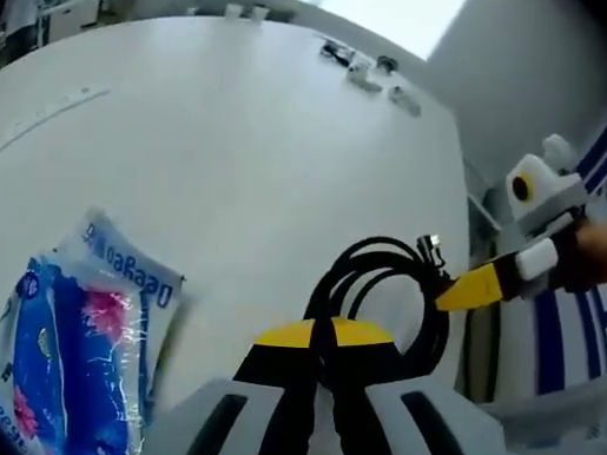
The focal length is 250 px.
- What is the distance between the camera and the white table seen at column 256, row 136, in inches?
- 11.5 in
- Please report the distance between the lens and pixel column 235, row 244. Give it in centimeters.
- 19.5 cm
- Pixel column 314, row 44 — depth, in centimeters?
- 87.3 cm
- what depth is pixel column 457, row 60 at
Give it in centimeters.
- 136.6 cm
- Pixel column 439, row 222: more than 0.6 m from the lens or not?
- Nope
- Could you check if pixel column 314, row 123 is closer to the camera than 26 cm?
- Nope
